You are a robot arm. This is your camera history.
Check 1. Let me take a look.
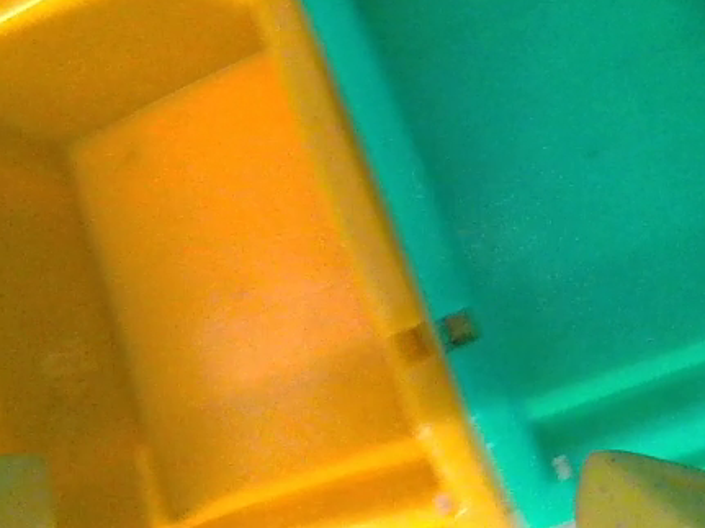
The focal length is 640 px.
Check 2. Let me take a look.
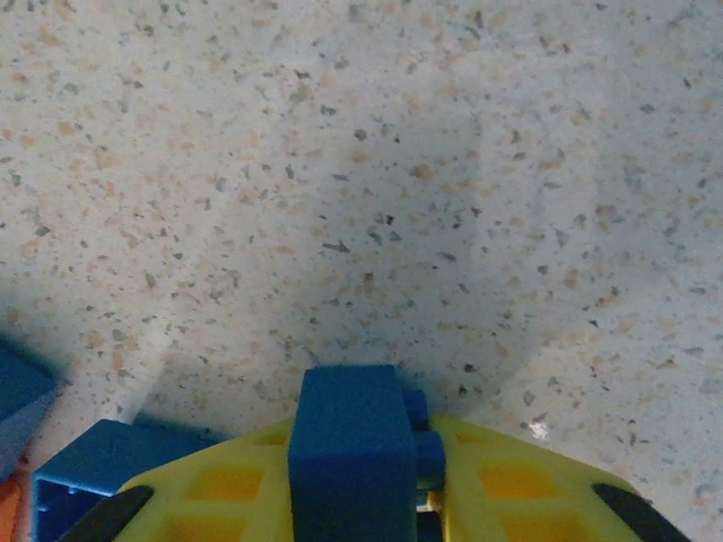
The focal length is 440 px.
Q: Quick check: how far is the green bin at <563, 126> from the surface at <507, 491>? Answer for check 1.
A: The distance is about 11.6 cm.
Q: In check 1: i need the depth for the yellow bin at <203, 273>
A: About 22.2 cm from the camera.
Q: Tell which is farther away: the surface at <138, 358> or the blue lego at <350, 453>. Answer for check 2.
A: The surface at <138, 358> is the farther one.
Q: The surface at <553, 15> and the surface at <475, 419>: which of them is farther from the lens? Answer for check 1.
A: I think the surface at <553, 15>.
